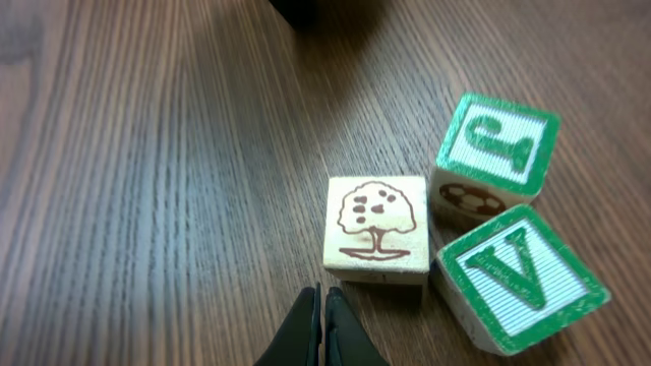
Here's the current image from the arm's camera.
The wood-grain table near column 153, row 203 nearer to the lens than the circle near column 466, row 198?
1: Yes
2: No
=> 2: No
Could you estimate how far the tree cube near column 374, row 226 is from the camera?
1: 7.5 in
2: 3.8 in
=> 2: 3.8 in
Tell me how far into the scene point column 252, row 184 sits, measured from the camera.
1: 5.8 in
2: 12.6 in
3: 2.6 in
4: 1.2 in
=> 1: 5.8 in
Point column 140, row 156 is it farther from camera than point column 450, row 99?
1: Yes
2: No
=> 1: Yes
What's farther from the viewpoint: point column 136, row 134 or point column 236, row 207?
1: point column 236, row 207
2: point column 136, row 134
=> 2: point column 136, row 134
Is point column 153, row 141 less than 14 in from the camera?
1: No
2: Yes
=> 2: Yes
